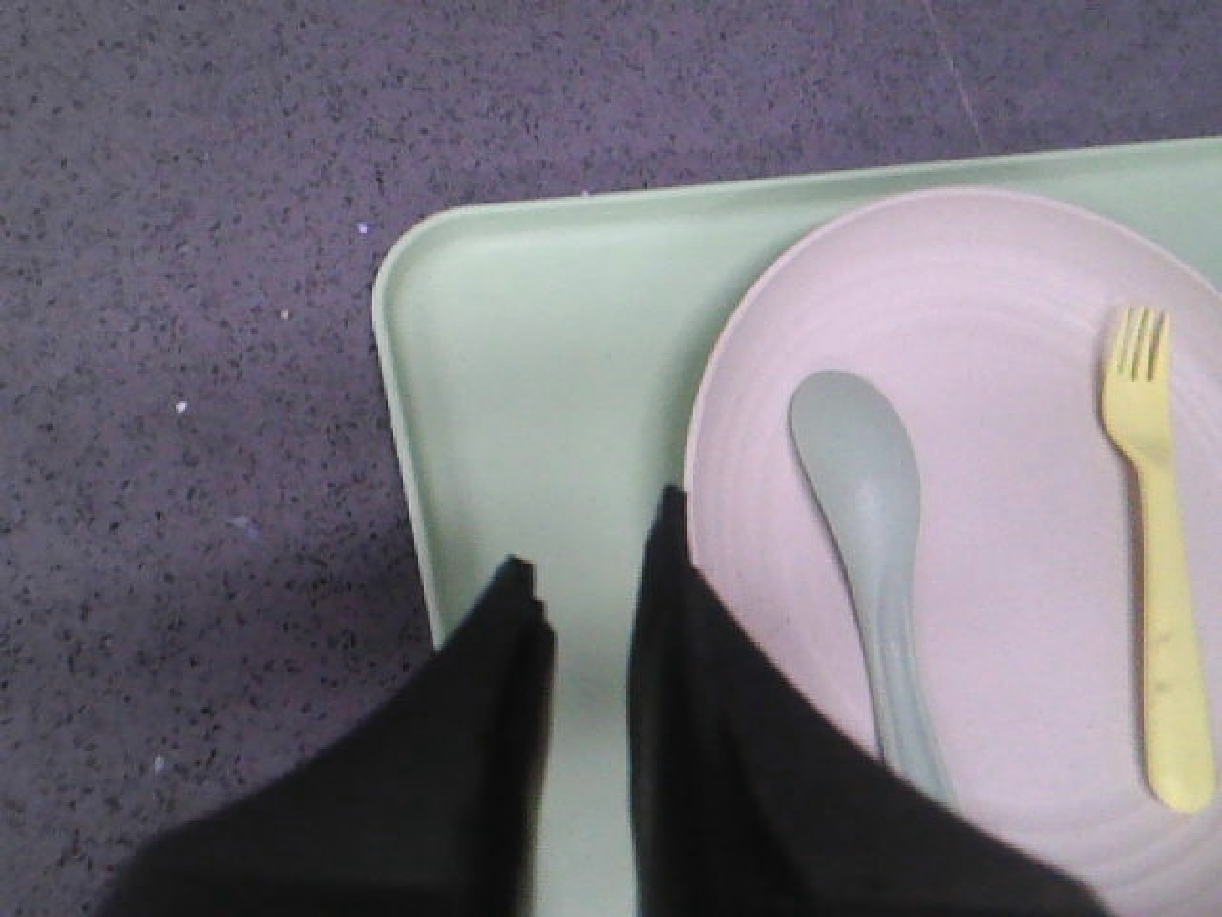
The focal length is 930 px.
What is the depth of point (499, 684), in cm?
8.9
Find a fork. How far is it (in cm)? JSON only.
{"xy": [1177, 744], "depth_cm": 27.7}
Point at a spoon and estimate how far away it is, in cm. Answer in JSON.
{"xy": [850, 438], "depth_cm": 27.2}
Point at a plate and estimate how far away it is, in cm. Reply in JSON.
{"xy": [974, 300], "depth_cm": 31.2}
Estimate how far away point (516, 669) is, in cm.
9.6
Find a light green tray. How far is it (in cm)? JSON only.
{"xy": [545, 329], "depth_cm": 27.8}
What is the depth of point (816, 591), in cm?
27.1
